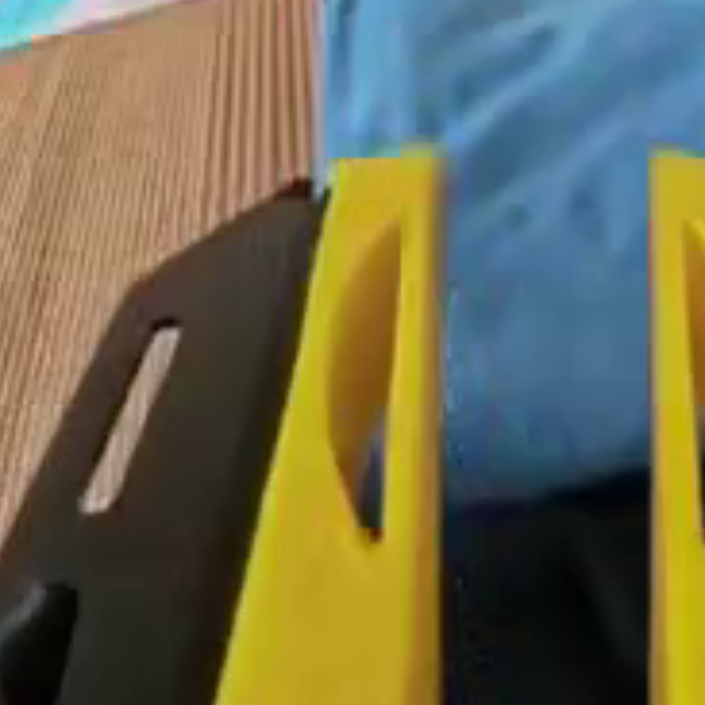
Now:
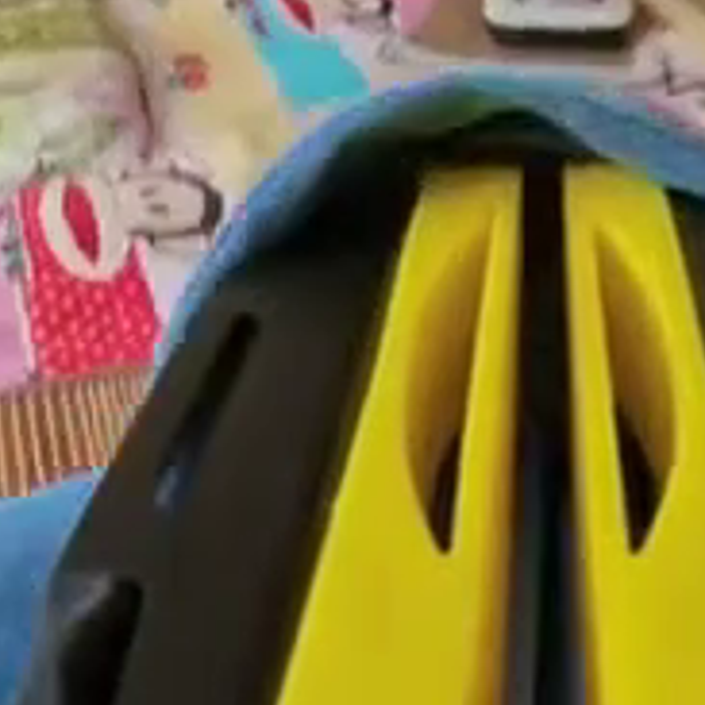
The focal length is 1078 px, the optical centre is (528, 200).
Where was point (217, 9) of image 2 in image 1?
out of view
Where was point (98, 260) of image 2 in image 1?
out of view
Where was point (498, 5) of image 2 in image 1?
out of view
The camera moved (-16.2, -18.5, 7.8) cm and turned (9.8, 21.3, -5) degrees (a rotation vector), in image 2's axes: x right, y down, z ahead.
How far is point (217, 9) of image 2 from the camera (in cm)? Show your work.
Same point in image 1: out of view, so can't triangulate
Depth ≈ 112.6 cm
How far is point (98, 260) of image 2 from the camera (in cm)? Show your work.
Same point in image 1: out of view, so can't triangulate
Depth ≈ 73.6 cm
